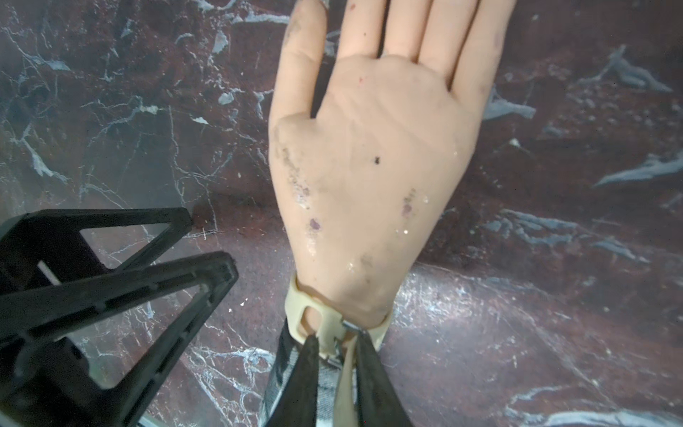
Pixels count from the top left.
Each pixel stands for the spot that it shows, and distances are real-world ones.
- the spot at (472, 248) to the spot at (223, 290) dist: 126 millimeters
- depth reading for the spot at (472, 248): 123 millimeters
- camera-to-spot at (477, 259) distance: 123 millimeters
